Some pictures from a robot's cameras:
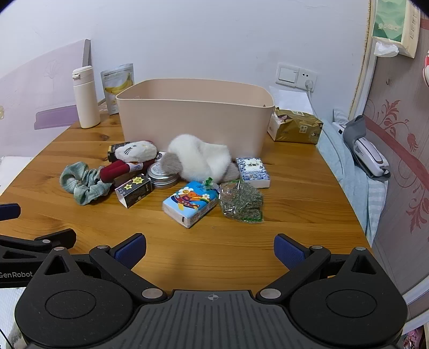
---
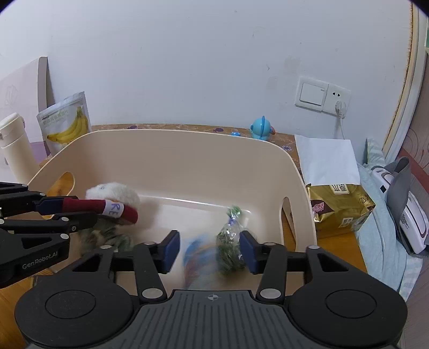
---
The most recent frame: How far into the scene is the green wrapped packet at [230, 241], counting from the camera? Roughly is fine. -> 238mm
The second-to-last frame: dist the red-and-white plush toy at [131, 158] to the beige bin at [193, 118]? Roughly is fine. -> 117mm
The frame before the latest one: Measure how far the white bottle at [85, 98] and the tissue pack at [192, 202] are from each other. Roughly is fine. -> 443mm
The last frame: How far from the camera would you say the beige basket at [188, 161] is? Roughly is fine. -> 271mm
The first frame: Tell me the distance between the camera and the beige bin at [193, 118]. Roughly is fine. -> 307mm
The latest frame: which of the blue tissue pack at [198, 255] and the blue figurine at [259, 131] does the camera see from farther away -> the blue figurine
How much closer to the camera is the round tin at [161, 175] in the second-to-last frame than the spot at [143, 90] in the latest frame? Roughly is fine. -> 184mm
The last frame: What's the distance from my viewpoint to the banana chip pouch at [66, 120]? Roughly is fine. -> 330mm
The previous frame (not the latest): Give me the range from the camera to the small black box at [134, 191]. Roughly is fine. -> 270mm
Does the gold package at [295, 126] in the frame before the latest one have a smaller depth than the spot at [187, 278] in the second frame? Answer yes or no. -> no
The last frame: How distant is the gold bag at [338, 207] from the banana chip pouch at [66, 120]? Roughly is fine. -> 526mm
